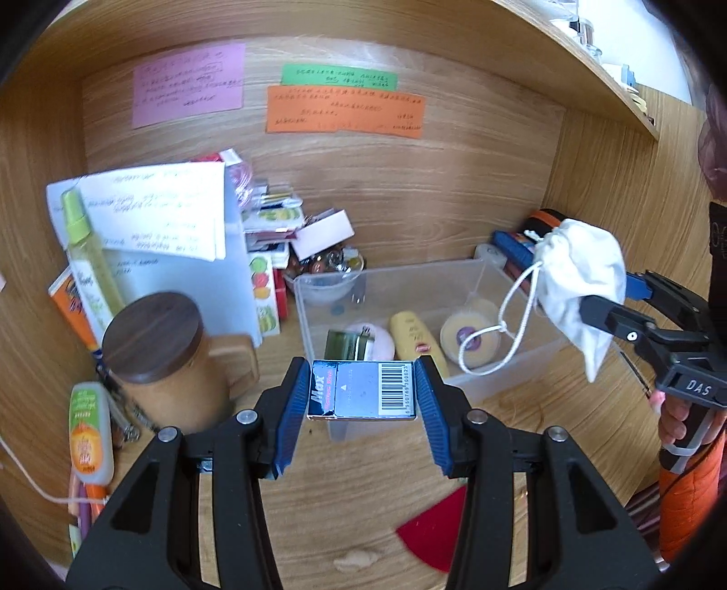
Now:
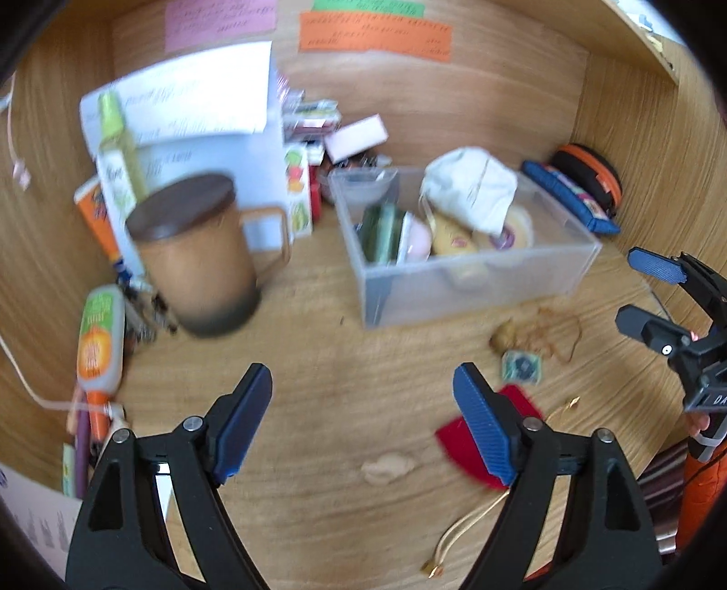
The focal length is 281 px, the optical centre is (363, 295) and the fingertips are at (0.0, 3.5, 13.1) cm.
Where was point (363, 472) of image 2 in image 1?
[335, 564]
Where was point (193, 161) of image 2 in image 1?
[159, 267]
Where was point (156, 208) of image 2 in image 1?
[131, 340]
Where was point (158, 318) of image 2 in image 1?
[141, 418]
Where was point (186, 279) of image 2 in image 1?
[165, 414]
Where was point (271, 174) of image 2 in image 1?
[236, 293]
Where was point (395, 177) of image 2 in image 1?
[360, 275]
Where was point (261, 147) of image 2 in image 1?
[224, 267]
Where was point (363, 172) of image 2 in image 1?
[328, 274]
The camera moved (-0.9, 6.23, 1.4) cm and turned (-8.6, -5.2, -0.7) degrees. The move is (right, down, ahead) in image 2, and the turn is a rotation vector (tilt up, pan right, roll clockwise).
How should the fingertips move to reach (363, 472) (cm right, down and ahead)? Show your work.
Match in image 1: (335, 564)
Lens distortion: too large to triangulate
Depth by eye: about 14.4 cm
Right of the camera: about 0.0 cm
Down from the camera: about 10.6 cm
Offset = (right, down, depth) - fingertips = (0.0, 10.6, 14.4) - (0.0, 3.5, 13.1) = (0.0, 7.1, 1.3) cm
Between the fingers? no
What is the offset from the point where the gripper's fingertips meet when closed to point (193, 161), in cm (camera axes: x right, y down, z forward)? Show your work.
Match in image 1: (159, 267)
Lens distortion: too large to triangulate
Depth by eye: about 20.0 cm
Right of the camera: about -15.6 cm
Down from the camera: about -12.3 cm
Offset = (right, down, depth) - fingertips = (-15.6, -12.3, 20.0) - (0.0, 3.5, 13.1) = (-15.6, -15.8, 6.9) cm
Between the fingers? no
